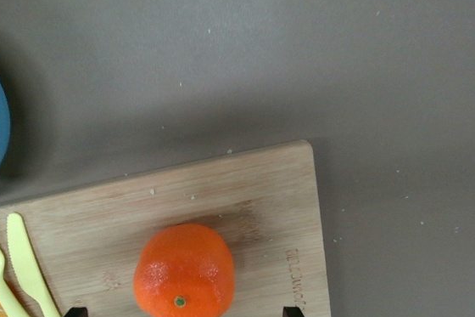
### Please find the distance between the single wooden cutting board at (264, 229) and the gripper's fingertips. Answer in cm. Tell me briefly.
About 11.7 centimetres from the single wooden cutting board at (264, 229).

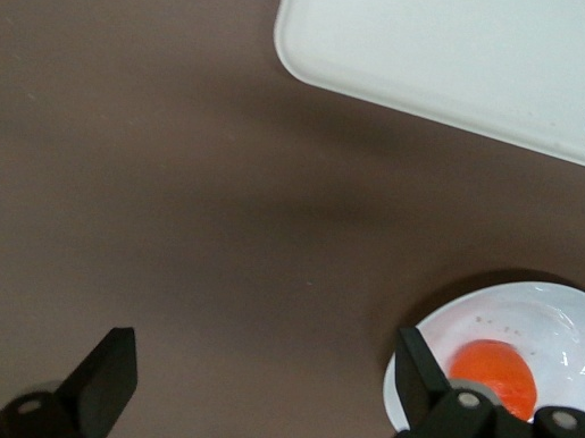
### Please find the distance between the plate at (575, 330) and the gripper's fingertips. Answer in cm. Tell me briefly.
About 35.9 centimetres from the plate.

